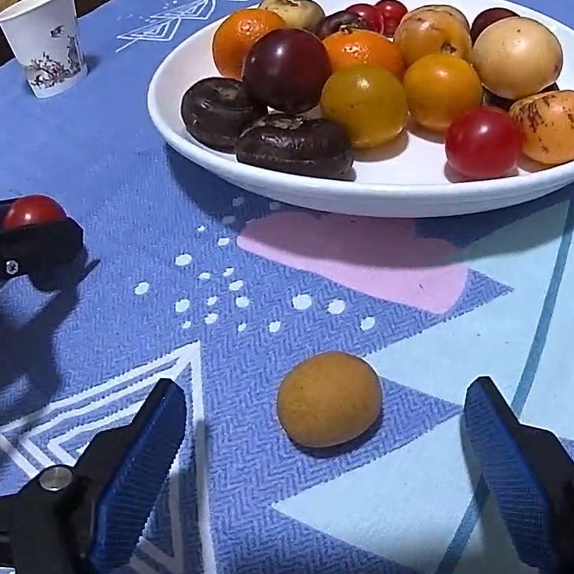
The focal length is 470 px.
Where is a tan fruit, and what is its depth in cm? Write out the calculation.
Pixel: (329, 399)
Edge pixels: (280, 425), (378, 376)
Span in pixels = √((378 - 280)² + (425 - 376)²) = 110 px
True span ≈ 2.9 cm
Depth = focal length × true span / span in pixels = 470 × 2.9 / 110 = 12.4 cm
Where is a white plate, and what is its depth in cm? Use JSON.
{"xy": [546, 180], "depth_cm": 14.4}
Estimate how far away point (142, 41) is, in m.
0.381
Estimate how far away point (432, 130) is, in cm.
21.5
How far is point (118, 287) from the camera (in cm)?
17.6
